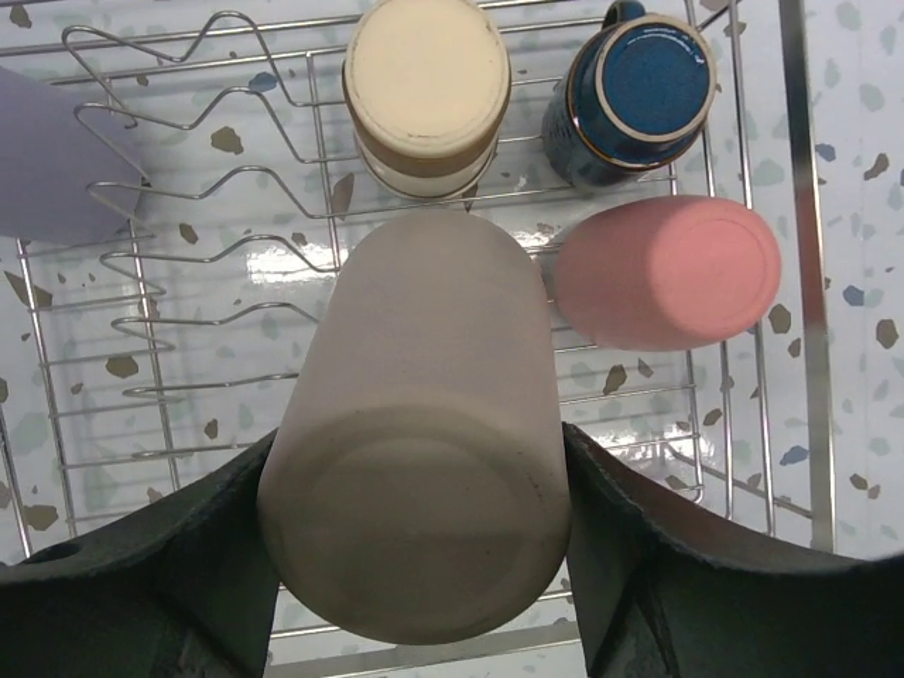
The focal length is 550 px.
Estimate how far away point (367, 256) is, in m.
0.149
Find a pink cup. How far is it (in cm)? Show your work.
Location: (673, 271)
Endpoints: (667, 197), (667, 349)
Apparent size = 349 - 197 = 152 px
Real size ≈ 6.1 cm
Depth = focal length * real size / apparent size = 550 * 6.1 / 152 = 22.1 cm
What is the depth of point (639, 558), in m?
0.079
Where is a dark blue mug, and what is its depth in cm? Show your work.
Location: (629, 106)
Endpoints: (571, 65), (690, 144)
Apparent size = sqrt((690 - 571)^2 + (144 - 65)^2) = 143 px
Real size ≈ 6.1 cm
Depth = focal length * real size / apparent size = 550 * 6.1 / 143 = 23.5 cm
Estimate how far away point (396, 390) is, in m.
0.098
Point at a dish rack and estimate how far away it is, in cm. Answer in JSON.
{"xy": [271, 262], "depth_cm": 32.5}
